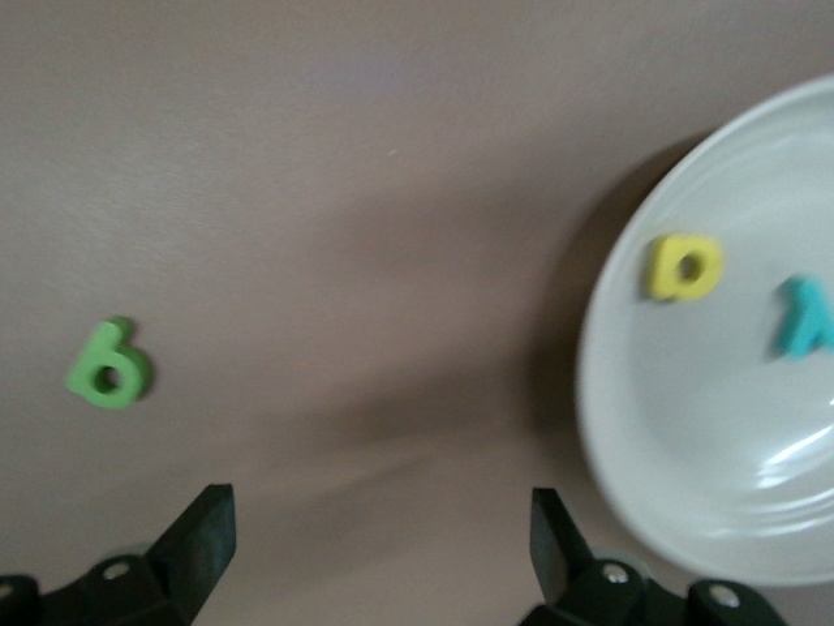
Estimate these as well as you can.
Measured at the fingertips, my distance to the beige plate at pixel (x=730, y=522) is sixteen centimetres.
